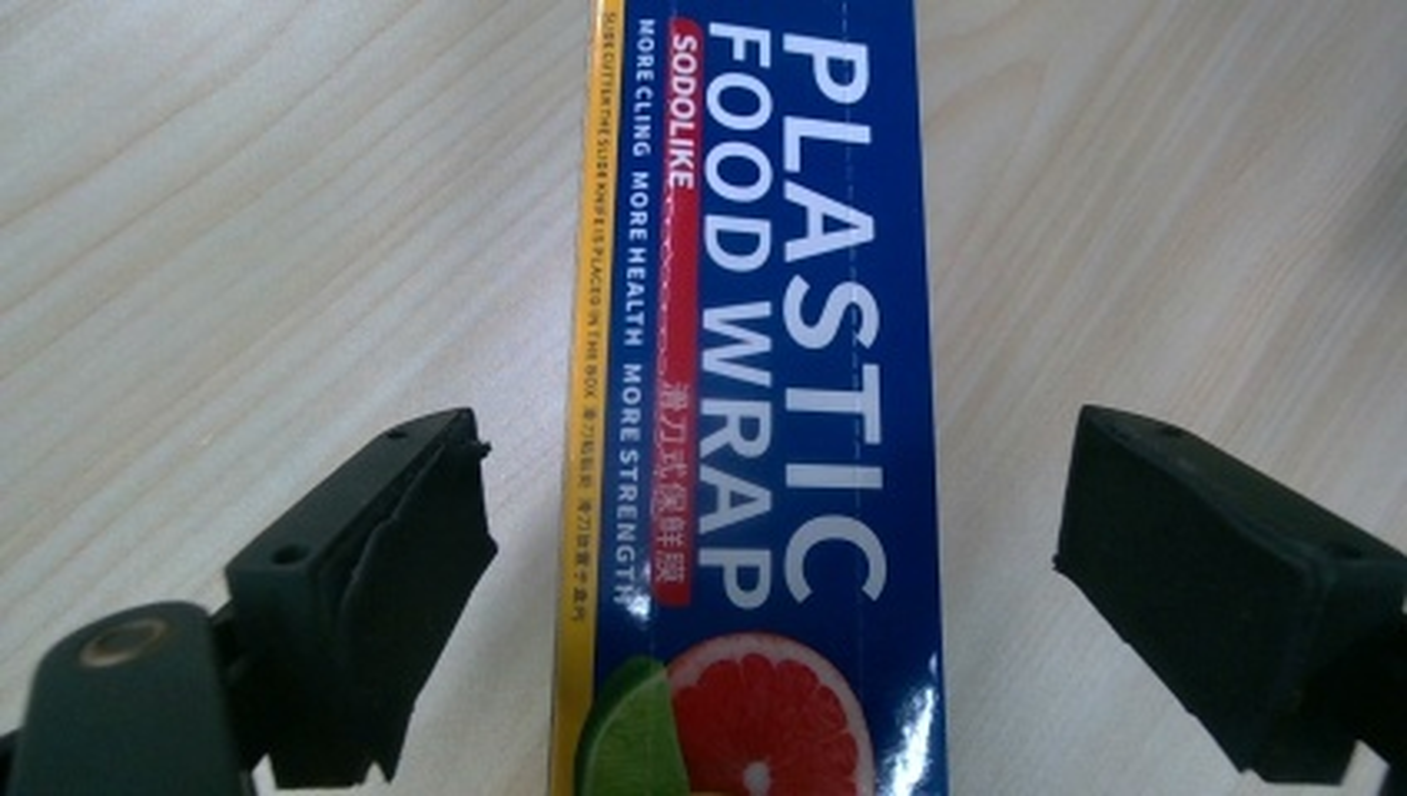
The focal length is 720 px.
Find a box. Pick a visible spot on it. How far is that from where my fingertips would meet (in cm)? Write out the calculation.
Where the fingertips would meet: pixel (765, 446), depth: about 11.4 cm
Box: pixel (748, 621), depth: about 9.2 cm
Forward = object depth - fingertip depth = 9.2 - 11.4 = -2.2 cm
Right of the fingertips: about -0.4 cm
Down from the fingertips: about 2.1 cm
Total distance = sqrt(forward^2 + right^2 + down^2) = sqrt((-2.2)^2 + (-0.4)^2 + 2.1^2) = 3.1 cm
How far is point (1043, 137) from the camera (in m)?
0.175
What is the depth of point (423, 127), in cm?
15.6
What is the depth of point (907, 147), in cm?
10.9
